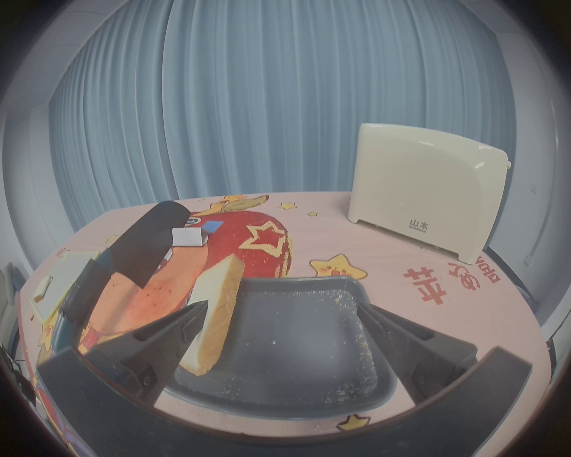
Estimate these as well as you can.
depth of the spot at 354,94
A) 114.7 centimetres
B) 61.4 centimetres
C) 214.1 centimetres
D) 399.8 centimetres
B
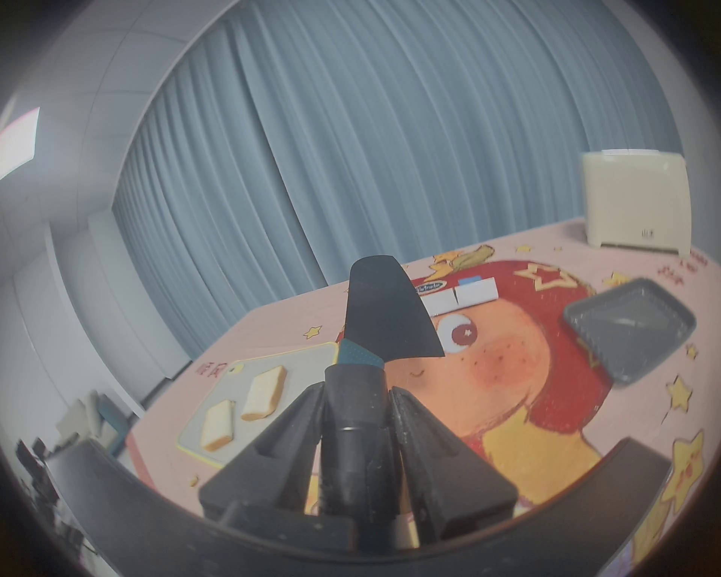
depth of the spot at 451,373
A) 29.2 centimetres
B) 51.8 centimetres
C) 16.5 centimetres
C
